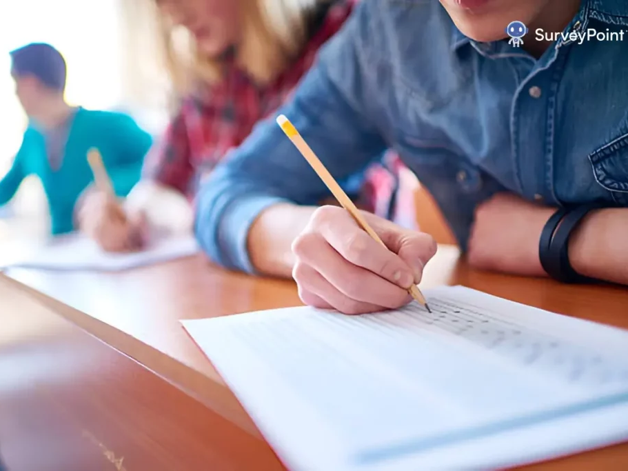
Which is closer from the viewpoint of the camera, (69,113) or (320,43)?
(320,43)

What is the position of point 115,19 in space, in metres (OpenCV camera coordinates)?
(-0.50, -0.54, 1.43)

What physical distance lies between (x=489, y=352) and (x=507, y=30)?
272 mm

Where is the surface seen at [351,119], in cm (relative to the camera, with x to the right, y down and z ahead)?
(4, -14, 68)

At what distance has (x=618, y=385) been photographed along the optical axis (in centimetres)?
24

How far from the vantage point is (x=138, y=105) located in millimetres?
1692

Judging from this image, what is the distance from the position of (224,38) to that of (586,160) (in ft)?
2.35

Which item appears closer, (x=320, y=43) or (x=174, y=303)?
(x=174, y=303)

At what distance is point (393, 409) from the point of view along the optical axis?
23 cm

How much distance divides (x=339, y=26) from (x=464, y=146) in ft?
1.38

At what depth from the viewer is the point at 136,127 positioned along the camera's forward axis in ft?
4.39

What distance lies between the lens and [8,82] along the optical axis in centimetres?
140

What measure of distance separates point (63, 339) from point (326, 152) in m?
0.36

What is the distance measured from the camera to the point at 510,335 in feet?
1.03

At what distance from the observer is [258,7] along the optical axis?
96 cm

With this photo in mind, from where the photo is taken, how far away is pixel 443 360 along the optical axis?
28 centimetres

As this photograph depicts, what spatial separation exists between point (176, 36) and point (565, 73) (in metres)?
0.86

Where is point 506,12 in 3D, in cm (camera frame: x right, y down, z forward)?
(14, -16, 42)

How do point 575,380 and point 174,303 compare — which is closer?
point 575,380

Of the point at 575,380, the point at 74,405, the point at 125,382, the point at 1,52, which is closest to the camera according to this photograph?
the point at 575,380

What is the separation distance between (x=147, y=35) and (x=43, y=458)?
878 millimetres

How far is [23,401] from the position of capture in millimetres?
657

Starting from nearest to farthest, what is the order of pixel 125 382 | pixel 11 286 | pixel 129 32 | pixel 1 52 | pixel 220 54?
pixel 125 382
pixel 11 286
pixel 220 54
pixel 129 32
pixel 1 52
